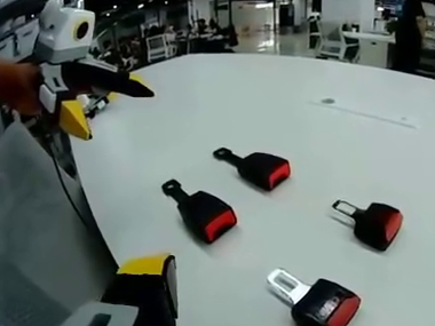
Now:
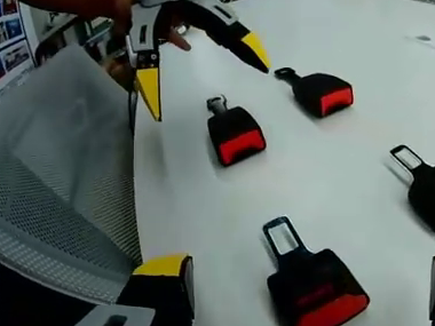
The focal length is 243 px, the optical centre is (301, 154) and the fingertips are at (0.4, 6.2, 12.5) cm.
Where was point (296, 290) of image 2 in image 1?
[314, 306]
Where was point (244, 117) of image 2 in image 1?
[211, 200]
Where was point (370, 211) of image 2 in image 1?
[332, 249]
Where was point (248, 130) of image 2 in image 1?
[223, 212]
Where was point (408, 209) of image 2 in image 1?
[356, 241]
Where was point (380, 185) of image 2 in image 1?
[331, 230]
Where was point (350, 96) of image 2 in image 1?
[288, 169]
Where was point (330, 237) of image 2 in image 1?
[315, 271]
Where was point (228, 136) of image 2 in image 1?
[207, 219]
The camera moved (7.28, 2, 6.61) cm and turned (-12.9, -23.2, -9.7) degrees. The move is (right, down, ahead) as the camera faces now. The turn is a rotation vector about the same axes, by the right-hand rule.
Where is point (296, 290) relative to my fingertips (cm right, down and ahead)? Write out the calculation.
Match in image 1: (314, 306)
Lens distortion: large, but it mostly cancels out here
Corrected for the turn = (314, 306) rotated by (12.9, 23.2, 9.7) degrees = (391, 255)
Disparity in x = 391 − 296 = 95 px
Pixels from centre = 391 − 301 = 90 px
Depth = (focal length × move right − pixels from centre × move ahead) ÷ disparity = (243 × 7.28 − 90 × 6.61) ÷ 95 = (1769.04 − 594.9) ÷ 95 = 1174.14 ÷ 95 = 12.4 cm
Right of the camera ≈ -0.3 cm
Down from the camera ≈ 7.8 cm
Offset = (right, down, depth) − fingertips = (-0.3, 7.8, 12.4) − (0.4, 6.2, 12.5) = (-0.7, 1.6, -0.1) cm
Would closing now pinch that exact spot? maybe
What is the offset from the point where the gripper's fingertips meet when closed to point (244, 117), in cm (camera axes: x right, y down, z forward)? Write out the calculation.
Match in image 1: (211, 200)
Lens distortion: small
Corrected for the turn = (211, 200) rotated by (12.9, 23.2, 9.7) degrees = (312, 137)
Disparity in x = 312 − 244 = 68 px
Pixels from centre = 312 − 301 = 11 px
Depth = (focal length × move right − pixels from centre × move ahead) ÷ disparity = (243 × 7.28 − 11 × 6.61) ÷ 68 = (1769.04 − 72.71) ÷ 68 = 1696.33 ÷ 68 = 24.9 cm
Right of the camera ≈ -6.1 cm
Down from the camera ≈ -3.9 cm
Offset = (right, down, depth) − fingertips = (-6.1, -3.9, 24.9) − (0.4, 6.2, 12.5) = (-6.5, -10.1, 12.4) cm
Would closing now pinch that exact spot? no
